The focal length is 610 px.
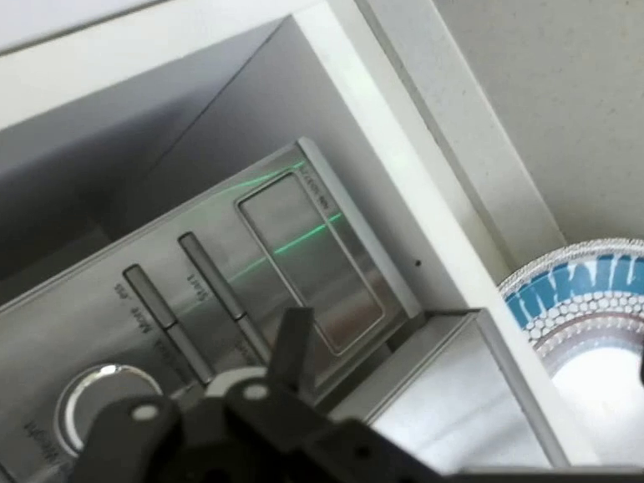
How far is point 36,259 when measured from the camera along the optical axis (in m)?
0.47

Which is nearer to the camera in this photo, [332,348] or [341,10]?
[332,348]

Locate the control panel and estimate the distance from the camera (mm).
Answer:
(214, 285), 214 mm

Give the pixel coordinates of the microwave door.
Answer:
(447, 401)

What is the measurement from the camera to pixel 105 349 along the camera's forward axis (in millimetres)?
191

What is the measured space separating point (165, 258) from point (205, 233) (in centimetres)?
1.7

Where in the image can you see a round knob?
(104, 394)

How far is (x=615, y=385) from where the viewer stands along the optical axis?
69.1 centimetres

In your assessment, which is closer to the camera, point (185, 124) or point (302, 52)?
point (302, 52)

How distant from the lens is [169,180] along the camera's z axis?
0.40 metres

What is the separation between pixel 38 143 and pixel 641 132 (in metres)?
0.67

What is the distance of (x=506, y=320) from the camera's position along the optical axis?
10.34 inches

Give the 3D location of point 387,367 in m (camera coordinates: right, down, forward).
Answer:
(0.027, 0.051, 0.244)

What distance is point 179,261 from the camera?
20.9cm

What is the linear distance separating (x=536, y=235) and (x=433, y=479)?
788mm

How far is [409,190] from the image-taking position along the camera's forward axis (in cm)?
25.2

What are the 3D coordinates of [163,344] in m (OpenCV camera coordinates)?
(-0.051, 0.034, 0.201)

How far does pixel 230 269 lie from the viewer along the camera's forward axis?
0.716 ft

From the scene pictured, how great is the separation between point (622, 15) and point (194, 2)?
0.57m

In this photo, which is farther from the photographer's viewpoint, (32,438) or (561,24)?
(561,24)
